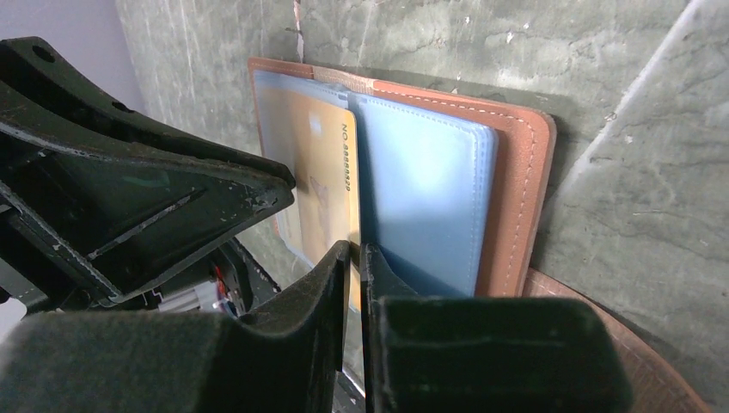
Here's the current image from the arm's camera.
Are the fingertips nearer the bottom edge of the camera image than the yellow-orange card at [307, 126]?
yep

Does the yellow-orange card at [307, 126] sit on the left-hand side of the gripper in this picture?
yep

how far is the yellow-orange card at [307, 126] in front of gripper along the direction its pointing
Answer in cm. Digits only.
3.9

